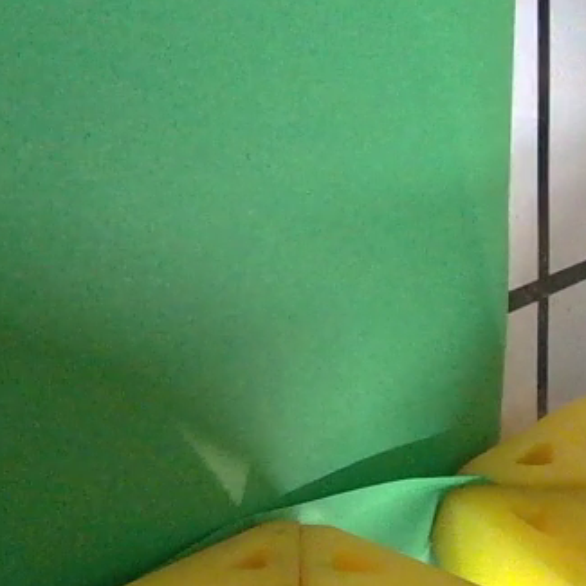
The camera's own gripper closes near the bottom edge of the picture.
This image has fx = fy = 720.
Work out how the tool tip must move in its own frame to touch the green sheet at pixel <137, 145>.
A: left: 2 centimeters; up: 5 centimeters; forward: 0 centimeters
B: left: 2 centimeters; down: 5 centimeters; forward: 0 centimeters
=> A
